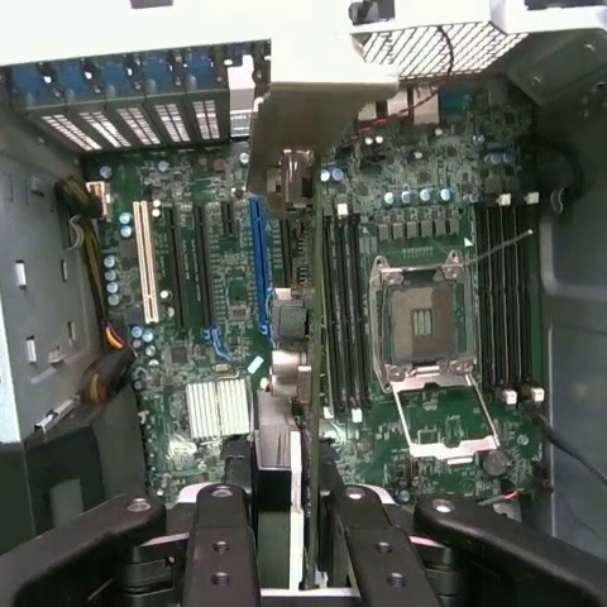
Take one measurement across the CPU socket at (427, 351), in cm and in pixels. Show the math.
Real size ≈ 13.7 cm
Opposite edges: (413, 266), (446, 461)
Size in pixels = √((446 − 413)² + (461 − 266)²) = 198 px
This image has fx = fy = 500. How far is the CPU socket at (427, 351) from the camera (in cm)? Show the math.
Depth = focal length × real size ÷ size in pixels = 500 × 13.7 ÷ 198 = 34.6 cm
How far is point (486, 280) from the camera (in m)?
0.365
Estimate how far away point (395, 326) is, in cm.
36.9
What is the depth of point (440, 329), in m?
0.369
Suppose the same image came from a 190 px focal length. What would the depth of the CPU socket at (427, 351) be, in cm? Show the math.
Depth = focal length × real size ÷ size in pixels = 190 × 13.7 ÷ 198 = 13.1 cm
